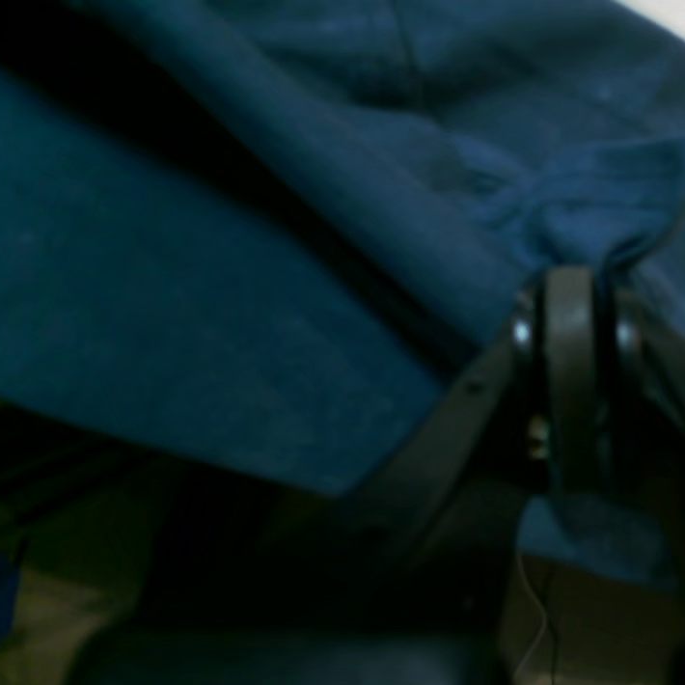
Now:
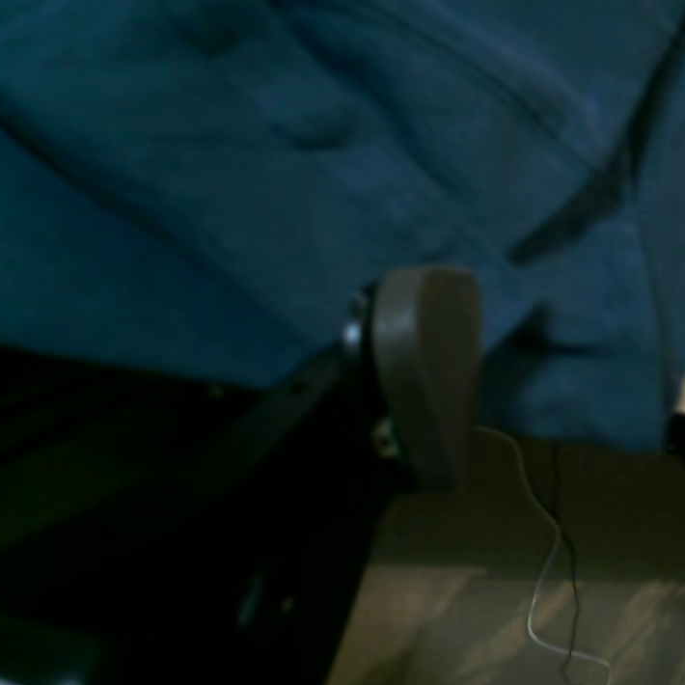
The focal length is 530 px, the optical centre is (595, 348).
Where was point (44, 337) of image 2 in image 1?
[235, 451]
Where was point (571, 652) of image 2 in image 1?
out of view
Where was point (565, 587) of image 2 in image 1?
[544, 680]
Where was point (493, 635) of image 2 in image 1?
out of view
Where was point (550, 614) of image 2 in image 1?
out of view
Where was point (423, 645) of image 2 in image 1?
out of view
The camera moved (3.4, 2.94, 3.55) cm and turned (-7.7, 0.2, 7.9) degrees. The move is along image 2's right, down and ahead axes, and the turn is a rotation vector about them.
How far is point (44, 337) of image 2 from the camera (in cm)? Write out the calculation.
In image 1: (235, 451)
Lens distortion: too large to triangulate
Depth by eye ≈ 14.0 cm
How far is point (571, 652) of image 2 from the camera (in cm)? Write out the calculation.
In image 1: out of view, so can't triangulate
Depth by eye ≈ 106.3 cm
